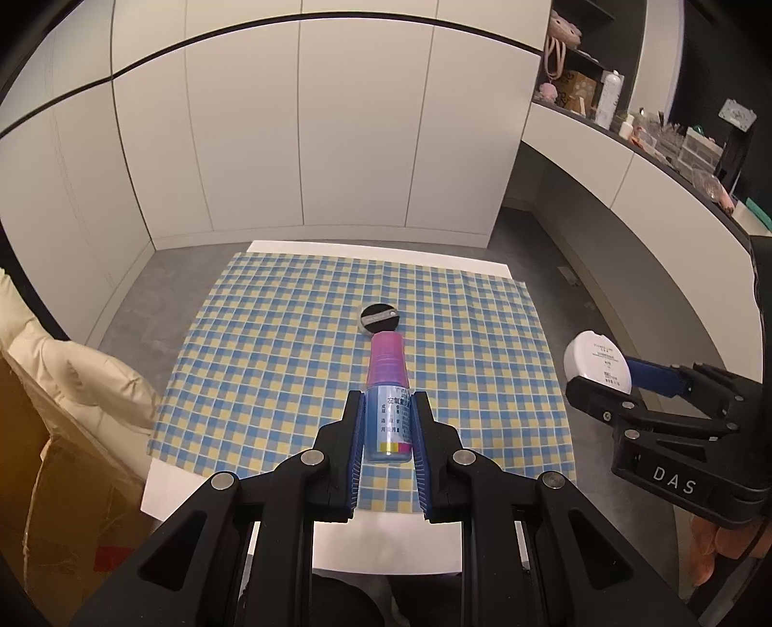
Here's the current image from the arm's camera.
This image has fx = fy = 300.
Is the pink cap near (387, 349) narrow enough to go between the gripper's fingers at their full opening of 0.034 metres? yes
Is the width of the blue bottle over 0.031 metres? no
